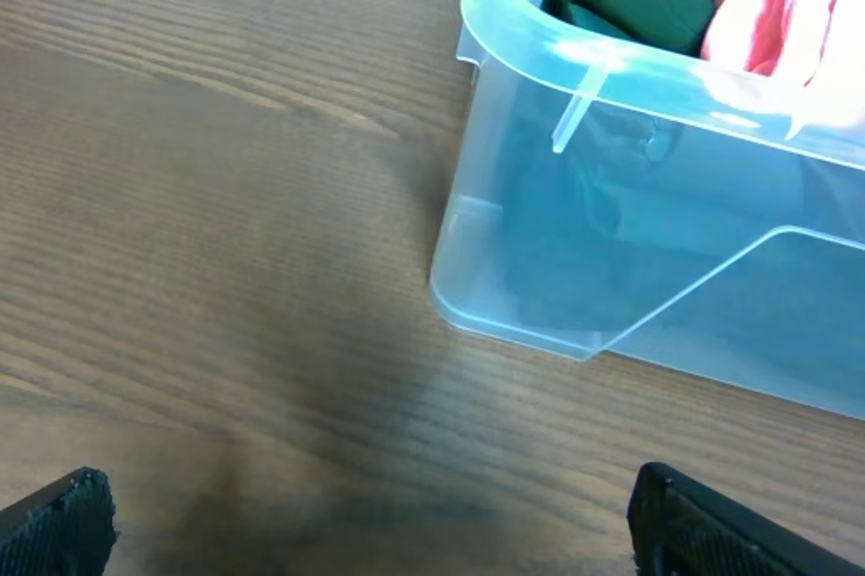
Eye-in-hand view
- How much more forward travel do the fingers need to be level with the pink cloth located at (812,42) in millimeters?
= 103
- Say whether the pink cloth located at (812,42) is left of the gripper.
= No
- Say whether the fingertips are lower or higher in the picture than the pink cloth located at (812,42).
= Lower
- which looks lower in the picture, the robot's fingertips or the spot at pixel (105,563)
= The spot at pixel (105,563)
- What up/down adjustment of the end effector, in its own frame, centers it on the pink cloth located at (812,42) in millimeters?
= 71 up
